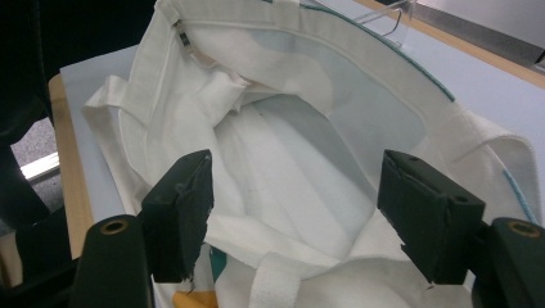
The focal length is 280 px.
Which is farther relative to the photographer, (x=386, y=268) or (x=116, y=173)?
(x=116, y=173)

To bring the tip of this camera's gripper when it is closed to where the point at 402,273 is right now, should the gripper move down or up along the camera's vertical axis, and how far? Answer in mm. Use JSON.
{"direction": "down", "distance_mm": 57}

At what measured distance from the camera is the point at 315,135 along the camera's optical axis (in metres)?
0.309

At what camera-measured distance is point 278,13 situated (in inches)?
9.34

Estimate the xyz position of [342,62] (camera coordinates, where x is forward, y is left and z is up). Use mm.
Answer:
(242, -61, 79)

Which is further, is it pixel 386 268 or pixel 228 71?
pixel 228 71

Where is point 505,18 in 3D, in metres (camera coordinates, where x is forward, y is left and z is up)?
(1.338, -1.126, 0.652)

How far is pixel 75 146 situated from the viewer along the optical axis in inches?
13.51

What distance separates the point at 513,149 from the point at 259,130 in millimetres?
225

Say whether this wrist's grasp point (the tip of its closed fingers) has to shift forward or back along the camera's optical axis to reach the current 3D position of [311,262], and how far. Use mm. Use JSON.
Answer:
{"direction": "forward", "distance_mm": 59}

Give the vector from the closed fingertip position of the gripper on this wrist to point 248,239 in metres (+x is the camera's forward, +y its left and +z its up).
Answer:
(0.070, 0.024, -0.050)

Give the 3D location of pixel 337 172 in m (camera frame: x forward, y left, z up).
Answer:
(0.278, -0.065, -0.019)

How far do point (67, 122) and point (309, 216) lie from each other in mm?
345

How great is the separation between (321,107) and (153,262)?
0.251m

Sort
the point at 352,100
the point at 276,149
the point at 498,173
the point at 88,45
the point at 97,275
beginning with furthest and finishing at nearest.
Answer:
the point at 88,45, the point at 276,149, the point at 352,100, the point at 498,173, the point at 97,275

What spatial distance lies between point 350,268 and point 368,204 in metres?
0.117

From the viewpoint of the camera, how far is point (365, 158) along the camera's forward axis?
0.875 ft

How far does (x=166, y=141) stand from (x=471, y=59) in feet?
1.327

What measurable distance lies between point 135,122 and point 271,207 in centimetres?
13.7

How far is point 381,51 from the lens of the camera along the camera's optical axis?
200mm

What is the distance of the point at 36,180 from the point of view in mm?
1120

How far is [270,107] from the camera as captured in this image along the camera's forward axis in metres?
0.342

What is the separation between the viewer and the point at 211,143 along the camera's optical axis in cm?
26.1

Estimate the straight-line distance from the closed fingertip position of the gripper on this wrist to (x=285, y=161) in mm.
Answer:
180

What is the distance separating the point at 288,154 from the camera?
0.296m

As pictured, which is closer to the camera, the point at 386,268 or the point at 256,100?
the point at 386,268

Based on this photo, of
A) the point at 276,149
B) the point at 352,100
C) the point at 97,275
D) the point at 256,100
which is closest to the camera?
the point at 97,275
